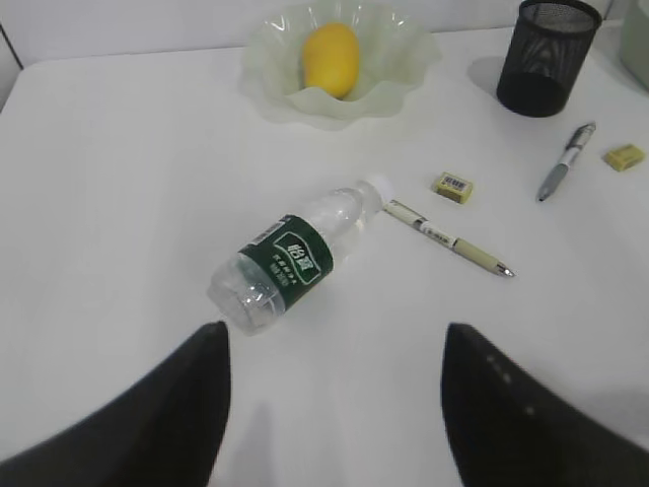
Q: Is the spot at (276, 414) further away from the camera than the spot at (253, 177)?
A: no
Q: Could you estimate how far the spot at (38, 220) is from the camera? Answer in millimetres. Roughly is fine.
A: 464 mm
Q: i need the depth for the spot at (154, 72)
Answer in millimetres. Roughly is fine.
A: 622 mm
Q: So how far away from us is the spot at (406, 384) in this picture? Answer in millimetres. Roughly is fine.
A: 361 mm
